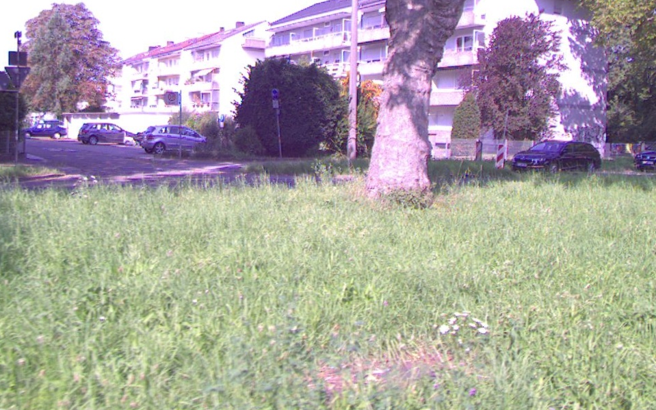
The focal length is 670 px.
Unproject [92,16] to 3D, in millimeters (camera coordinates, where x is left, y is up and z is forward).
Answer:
(25375, 19465, 69080)

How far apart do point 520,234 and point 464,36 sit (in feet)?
167

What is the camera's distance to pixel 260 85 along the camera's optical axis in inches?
1146

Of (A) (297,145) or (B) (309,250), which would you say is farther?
(A) (297,145)

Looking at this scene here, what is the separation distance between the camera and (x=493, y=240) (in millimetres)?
5820

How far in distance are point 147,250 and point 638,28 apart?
42.6m

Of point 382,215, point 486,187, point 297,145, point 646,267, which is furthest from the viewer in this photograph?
point 297,145

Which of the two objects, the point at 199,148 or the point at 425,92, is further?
the point at 199,148

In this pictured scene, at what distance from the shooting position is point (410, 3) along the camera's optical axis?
9.52 metres

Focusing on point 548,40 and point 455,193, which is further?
point 548,40

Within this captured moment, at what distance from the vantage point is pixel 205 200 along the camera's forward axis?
8.42 metres

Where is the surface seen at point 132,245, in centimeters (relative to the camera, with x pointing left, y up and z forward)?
(165, -33, 558)

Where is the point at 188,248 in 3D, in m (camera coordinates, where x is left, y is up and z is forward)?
(1.21, -0.36, 5.76)

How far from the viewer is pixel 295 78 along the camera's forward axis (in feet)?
97.9

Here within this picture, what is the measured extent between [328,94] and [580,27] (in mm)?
30575

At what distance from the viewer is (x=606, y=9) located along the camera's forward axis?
40624 millimetres

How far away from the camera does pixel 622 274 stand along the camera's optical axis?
17.9 feet

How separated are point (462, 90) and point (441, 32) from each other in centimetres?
3808

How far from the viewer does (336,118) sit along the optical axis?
31887 millimetres

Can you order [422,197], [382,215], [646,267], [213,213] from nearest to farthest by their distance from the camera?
[646,267], [213,213], [382,215], [422,197]

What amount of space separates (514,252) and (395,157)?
12.6 feet

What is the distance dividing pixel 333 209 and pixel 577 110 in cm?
5037

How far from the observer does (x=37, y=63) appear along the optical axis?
63.7m
